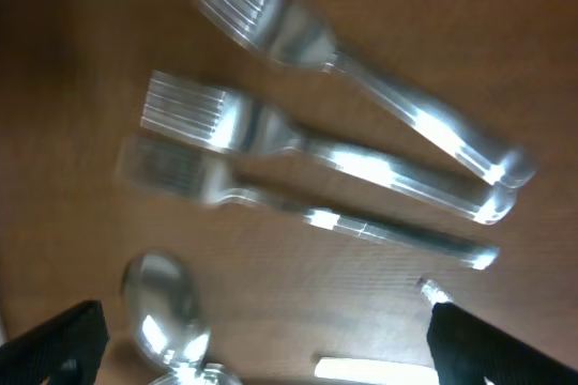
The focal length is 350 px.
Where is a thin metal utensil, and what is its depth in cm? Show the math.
Pixel: (163, 166)
Endpoints: (120, 155), (497, 256)
Apparent size = sqrt((497 - 120)**2 + (256 - 155)**2) = 390 px
Actual size ~ 21.1 cm
Distance = focal length * actual size / apparent size = 350 * 21.1 / 390 = 18.9 cm
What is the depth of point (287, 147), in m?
0.177
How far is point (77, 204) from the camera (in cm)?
18.0
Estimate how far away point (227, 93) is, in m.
0.171
